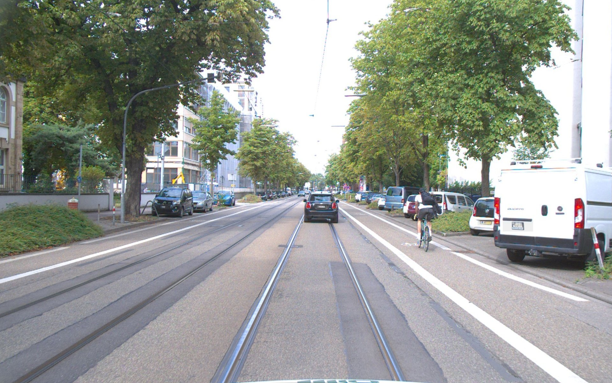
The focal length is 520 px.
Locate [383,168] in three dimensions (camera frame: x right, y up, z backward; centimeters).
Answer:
(958, 276, -6403)

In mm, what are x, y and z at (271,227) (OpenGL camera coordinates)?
(-1401, -1416, -21099)

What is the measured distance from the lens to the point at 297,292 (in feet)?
25.8

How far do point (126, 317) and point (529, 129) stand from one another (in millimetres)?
21242

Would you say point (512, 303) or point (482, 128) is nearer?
point (512, 303)

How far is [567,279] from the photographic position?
9.74 m

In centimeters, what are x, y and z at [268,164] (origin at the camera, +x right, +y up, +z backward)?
(-541, 366, -7427)

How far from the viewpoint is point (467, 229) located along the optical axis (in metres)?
21.2

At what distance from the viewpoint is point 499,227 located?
12.0 meters

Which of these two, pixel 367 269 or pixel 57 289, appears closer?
pixel 57 289

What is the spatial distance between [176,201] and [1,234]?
16.0 meters

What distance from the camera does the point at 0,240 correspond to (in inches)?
507

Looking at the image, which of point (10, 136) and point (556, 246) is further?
point (10, 136)

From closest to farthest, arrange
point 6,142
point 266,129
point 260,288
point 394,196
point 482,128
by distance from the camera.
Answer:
point 260,288 → point 482,128 → point 6,142 → point 394,196 → point 266,129

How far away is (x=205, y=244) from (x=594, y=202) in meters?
9.85

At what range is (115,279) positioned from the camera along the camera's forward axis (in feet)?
28.5

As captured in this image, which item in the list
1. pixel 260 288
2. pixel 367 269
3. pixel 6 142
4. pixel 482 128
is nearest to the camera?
pixel 260 288

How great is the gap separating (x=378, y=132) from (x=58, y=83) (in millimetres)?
29046

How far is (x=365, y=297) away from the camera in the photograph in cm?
757

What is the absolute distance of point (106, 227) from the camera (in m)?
18.6

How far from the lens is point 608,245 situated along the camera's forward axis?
37.7 ft

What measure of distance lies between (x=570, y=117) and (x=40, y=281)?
34.5 m

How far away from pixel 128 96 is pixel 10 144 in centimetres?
1149
